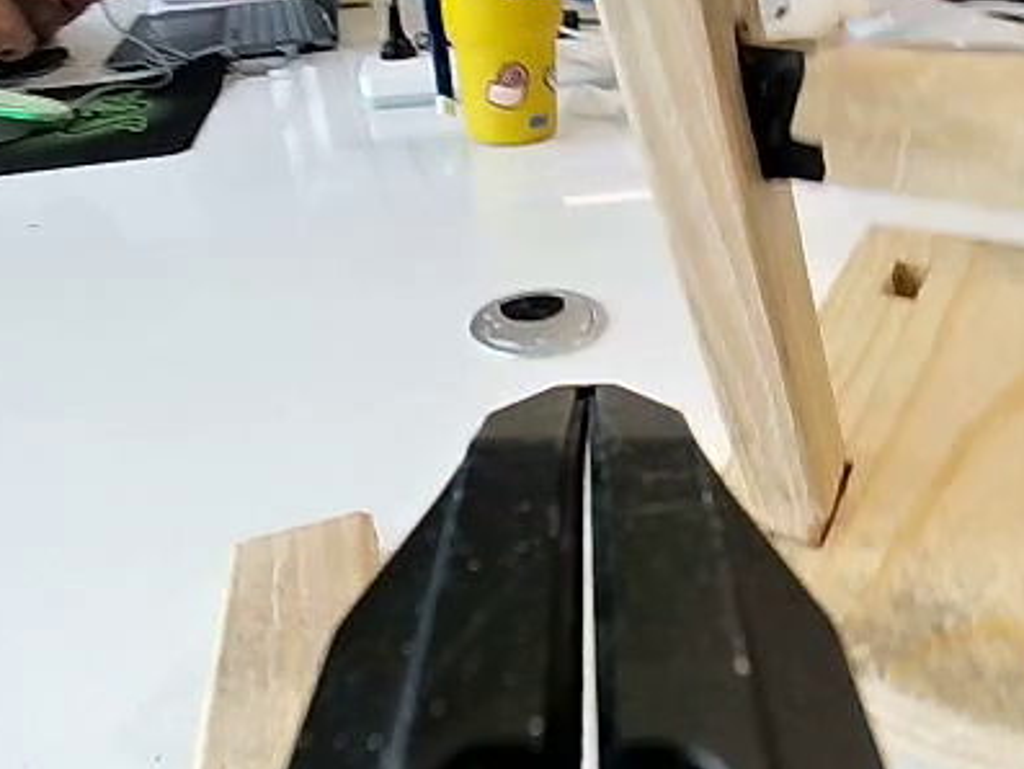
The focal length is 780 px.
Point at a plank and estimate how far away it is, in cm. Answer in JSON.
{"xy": [292, 589], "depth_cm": 19.3}
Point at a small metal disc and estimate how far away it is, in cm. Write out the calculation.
Position in the image: (535, 323)
Endpoints: (470, 323), (604, 323)
Size in the image = 604 − 470 = 134 px
True size ≈ 5.8 cm
Distance = focal length × true size ÷ size in the image = 780 × 5.8 ÷ 134 = 33.8 cm
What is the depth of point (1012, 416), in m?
0.227
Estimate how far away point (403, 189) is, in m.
0.486
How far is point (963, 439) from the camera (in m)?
0.219
